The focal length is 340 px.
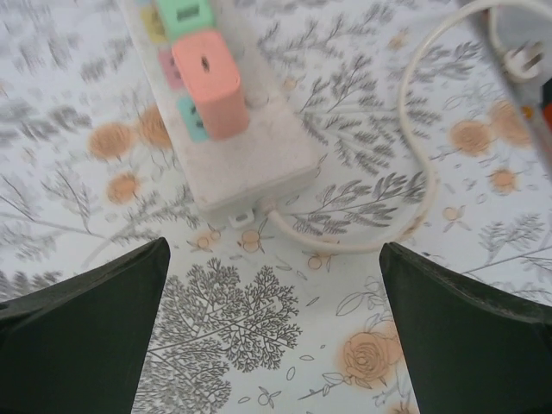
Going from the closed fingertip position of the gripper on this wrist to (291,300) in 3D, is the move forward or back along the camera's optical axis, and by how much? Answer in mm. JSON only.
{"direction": "forward", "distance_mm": 56}

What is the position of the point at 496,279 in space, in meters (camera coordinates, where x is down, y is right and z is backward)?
(0.047, 0.139, -0.213)

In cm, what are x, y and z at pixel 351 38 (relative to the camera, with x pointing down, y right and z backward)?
(-13.7, 6.1, -27.7)

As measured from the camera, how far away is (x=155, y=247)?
0.14m

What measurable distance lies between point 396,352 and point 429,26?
260 millimetres

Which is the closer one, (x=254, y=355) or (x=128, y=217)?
(x=254, y=355)

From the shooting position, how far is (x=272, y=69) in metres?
0.26

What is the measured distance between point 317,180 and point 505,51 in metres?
0.21

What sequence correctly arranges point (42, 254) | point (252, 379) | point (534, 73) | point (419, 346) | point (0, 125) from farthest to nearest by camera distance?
point (534, 73) > point (0, 125) > point (42, 254) > point (252, 379) > point (419, 346)

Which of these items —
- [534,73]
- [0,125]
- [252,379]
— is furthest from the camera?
[534,73]

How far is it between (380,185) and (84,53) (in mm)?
248

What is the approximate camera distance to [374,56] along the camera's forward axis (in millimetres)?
271

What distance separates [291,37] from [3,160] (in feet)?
0.76

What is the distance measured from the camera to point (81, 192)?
22.5 cm

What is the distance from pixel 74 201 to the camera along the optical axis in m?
0.22

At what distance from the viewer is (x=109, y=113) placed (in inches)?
9.70

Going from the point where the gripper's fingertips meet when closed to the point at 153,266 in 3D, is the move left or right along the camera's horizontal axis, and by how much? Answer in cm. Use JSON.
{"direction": "left", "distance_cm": 4.7}

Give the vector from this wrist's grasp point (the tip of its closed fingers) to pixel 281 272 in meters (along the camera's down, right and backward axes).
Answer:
(0.023, 0.004, -0.062)

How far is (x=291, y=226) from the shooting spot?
0.22m

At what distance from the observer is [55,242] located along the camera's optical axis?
21.3 centimetres

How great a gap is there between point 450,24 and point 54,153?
1.072ft

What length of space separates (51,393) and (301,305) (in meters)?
0.15

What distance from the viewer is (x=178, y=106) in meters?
0.21

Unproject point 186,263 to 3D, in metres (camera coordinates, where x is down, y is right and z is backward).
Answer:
(0.036, -0.057, -0.211)

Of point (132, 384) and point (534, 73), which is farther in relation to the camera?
point (534, 73)

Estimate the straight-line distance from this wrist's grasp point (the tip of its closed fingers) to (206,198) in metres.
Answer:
0.06

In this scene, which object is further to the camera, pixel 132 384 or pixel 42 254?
pixel 42 254
